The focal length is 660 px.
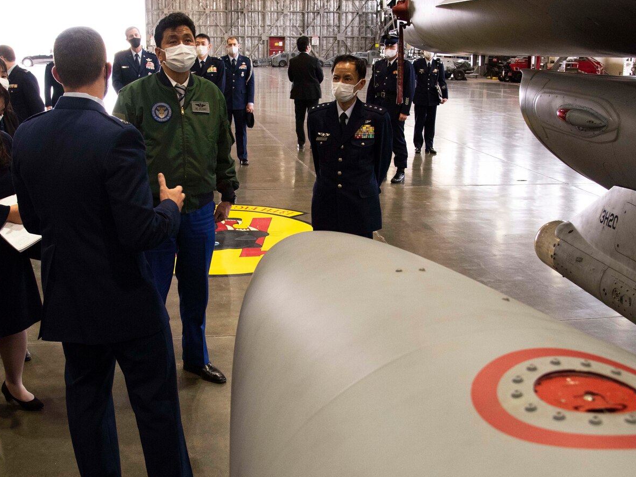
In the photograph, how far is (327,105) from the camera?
4928 millimetres

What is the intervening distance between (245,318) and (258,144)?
37.2 feet

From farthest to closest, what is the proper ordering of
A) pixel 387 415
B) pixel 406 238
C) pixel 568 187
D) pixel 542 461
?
pixel 568 187 → pixel 406 238 → pixel 387 415 → pixel 542 461

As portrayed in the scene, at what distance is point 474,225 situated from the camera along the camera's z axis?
7930 millimetres

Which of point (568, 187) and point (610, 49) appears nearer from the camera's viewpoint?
point (610, 49)

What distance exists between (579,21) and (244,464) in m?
2.28

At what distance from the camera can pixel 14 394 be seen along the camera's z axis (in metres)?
3.62

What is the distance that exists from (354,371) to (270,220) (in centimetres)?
629

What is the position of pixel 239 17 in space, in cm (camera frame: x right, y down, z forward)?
(-533, -1497, 4424)

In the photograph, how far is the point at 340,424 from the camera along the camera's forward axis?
4.55ft

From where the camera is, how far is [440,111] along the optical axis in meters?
19.8

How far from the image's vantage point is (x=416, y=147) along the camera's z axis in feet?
42.4

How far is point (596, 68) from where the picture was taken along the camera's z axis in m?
17.6

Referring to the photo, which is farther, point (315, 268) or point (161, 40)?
point (161, 40)

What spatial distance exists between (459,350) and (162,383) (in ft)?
4.79

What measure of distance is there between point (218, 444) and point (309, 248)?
151cm

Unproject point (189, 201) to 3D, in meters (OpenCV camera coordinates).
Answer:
(-0.71, -0.21, 3.60)

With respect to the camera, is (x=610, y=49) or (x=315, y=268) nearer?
(x=315, y=268)

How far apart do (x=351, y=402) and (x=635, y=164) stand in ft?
6.60

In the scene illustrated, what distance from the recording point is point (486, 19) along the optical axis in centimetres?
324

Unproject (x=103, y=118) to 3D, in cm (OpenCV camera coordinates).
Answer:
(-77, -43, 230)

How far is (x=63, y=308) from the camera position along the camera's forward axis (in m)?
2.35

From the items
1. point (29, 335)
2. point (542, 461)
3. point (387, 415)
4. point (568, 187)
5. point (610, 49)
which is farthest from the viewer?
point (568, 187)
